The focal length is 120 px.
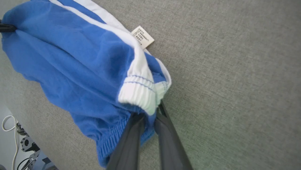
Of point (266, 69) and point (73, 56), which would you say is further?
point (73, 56)

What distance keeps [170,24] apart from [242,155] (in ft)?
0.51

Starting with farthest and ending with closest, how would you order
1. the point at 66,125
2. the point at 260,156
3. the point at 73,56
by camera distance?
1. the point at 66,125
2. the point at 73,56
3. the point at 260,156

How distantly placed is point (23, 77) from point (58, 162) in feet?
0.51

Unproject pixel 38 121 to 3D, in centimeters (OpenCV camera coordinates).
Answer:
(-17.3, 5.7, 17.2)

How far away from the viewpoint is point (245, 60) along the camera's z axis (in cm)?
11.4

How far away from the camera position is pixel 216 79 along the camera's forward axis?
11.7 cm

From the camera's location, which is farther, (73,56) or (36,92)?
(36,92)

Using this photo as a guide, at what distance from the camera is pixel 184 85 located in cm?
12.3

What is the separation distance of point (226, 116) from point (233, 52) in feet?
0.22

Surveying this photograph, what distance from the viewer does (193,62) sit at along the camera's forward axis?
0.407 feet

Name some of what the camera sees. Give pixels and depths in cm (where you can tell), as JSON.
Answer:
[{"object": "small white tag", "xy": [142, 36], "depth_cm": 14.0}, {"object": "white elastic band", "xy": [141, 90]}]

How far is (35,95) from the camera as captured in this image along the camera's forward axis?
0.18 m

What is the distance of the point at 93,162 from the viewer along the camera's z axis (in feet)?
0.47

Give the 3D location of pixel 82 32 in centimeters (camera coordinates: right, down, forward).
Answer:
(-8.3, -6.4, 13.9)

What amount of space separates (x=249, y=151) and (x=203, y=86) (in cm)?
7.2

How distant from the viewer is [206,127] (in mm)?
114

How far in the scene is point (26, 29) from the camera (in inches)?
6.70
